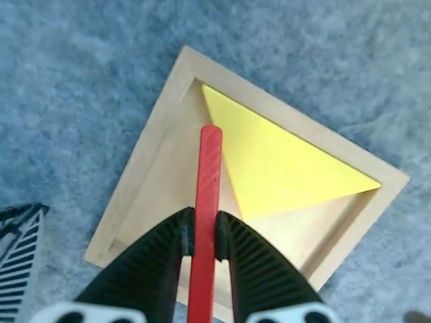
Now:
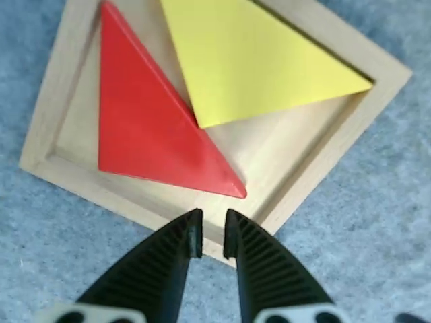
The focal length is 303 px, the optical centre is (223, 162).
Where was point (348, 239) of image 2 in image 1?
[396, 275]
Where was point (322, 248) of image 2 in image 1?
[373, 287]
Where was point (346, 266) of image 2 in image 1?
[399, 303]
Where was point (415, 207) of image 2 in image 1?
out of view
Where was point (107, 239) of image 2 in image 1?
hidden
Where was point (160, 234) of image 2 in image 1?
on the gripper
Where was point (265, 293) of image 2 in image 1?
on the gripper
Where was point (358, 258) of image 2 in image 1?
[409, 293]
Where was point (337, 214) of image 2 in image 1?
[382, 253]
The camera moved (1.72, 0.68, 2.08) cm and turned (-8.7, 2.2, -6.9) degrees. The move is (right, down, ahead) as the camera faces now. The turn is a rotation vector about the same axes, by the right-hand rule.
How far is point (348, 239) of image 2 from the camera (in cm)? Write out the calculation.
Match in image 1: (396, 275)
Lens distortion: small
With the camera's turn undone = (396, 275) rotated by (8.7, -2.2, 6.9) degrees = (362, 241)
Shift in x = 362 - 348 = 14 px
Pixels from centre = 362 - 223 = 139 px
Depth = (focal length × move right - pixels from centre × move ahead) / shift = (303 × 1.72 - 139 × 2.08) / 14 = (521.16 - 289.12) / 14 = 232.04 / 14 = 16.6 cm
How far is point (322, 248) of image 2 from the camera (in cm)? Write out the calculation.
Match in image 1: (373, 287)
Lens distortion: small
With the camera's turn undone = (373, 287) rotated by (8.7, -2.2, 6.9) degrees = (339, 249)
Shift in x = 339 - 322 = 17 px
Pixels from centre = 339 - 223 = 116 px
Depth = (focal length × move right - pixels from centre × move ahead) / shift = (303 × 1.72 - 116 × 2.08) / 17 = (521.16 - 241.28) / 17 = 279.88 / 17 = 16.5 cm
